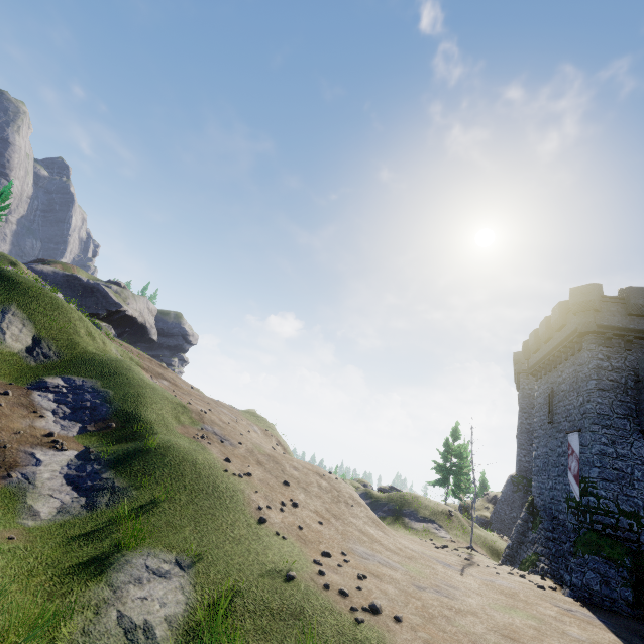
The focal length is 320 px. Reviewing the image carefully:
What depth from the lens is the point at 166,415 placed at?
16768 millimetres

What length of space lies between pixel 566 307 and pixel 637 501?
12.2 meters

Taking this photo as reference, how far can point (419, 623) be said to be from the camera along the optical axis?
25.2 ft

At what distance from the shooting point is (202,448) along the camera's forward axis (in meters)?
14.3

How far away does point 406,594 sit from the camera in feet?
30.5

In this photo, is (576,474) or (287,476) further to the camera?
(576,474)

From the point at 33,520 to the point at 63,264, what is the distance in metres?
70.9

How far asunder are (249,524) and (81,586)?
4756mm

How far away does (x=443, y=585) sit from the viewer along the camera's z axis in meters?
11.2

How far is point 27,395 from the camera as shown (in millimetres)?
14272

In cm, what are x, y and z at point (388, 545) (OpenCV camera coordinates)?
(287, 976, 1407)

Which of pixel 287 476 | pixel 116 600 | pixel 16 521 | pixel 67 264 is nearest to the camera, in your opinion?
pixel 116 600

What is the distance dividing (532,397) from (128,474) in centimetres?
5024

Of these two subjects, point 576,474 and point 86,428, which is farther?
point 576,474

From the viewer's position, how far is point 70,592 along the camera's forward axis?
6349mm

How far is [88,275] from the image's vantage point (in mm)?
69768

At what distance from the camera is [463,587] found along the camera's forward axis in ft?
38.5

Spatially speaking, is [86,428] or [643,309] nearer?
[86,428]

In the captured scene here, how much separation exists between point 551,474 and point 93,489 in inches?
1050

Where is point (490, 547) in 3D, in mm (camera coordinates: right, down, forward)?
(13541, 18239, 26075)

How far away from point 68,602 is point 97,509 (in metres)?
3.26

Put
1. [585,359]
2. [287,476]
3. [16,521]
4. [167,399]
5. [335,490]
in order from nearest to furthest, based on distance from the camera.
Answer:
[16,521] → [287,476] → [335,490] → [167,399] → [585,359]

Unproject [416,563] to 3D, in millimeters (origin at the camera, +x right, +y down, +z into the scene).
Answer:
(3778, 9725, 12971)
